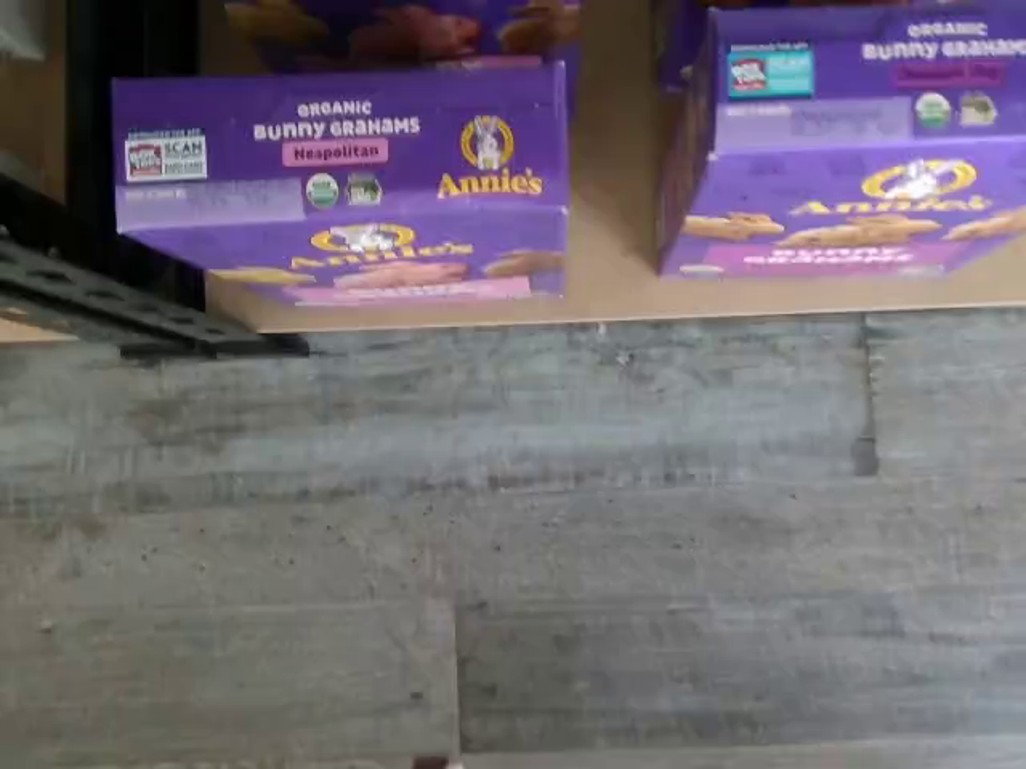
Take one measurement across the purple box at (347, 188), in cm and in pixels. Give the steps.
Real span: about 13.5 cm
Edge pixels: (117, 197), (567, 180)
Apparent span = sqrt((567 - 117)^2 + (197 - 180)^2) = 450 px
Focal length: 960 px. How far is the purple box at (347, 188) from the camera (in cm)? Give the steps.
Distance = focal length * real span / apparent span = 960 * 13.5 / 450 = 28.8 cm
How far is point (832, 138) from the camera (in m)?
0.29
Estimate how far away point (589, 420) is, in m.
0.55
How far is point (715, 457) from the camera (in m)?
0.55
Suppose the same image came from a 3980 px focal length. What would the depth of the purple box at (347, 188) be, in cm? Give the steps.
Distance = focal length * real span / apparent span = 3980 * 13.5 / 450 = 119.4 cm
